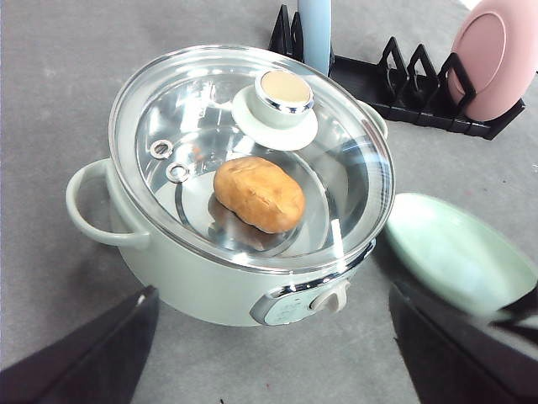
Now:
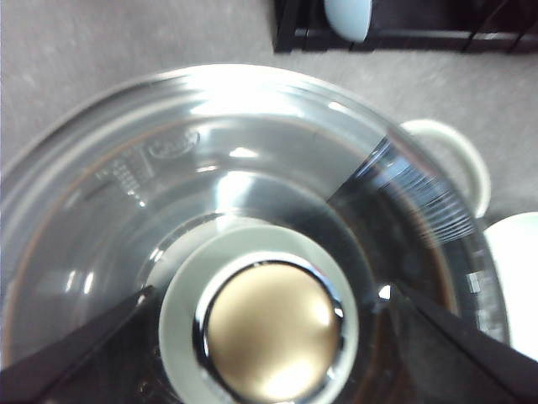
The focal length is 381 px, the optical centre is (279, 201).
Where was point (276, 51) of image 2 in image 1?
hidden
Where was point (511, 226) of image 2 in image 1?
[417, 205]
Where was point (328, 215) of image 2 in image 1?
[302, 161]
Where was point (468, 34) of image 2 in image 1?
[388, 106]
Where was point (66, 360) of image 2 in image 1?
on the gripper
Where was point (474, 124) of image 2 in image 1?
[394, 155]
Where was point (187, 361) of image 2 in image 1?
[247, 111]
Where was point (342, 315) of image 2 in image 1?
[315, 93]
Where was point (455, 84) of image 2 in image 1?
hidden
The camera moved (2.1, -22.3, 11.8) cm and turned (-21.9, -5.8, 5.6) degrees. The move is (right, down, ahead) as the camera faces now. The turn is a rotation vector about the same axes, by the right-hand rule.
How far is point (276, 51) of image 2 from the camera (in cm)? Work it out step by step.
Same point in image 1: hidden, so can't triangulate
Estimated depth: about 35.9 cm
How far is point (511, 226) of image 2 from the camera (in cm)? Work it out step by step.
Same point in image 1: (417, 205)
Lens distortion: small
Corrected for the turn = (417, 205) rotated by (21.9, 5.8, -5.6) degrees = (469, 31)
Shift in y = 31 - 226 = -195 px
Pixels from centre = 31 - 201 = -170 px
Depth = (focal length * move down - pixels from centre * move ahead) / shift = (381 * (-22.3) - (-170) * 11.8) / (-195) = (-8496.3 - (-2006)) / (-195) = -6490.3 / (-195) = 33.3 cm
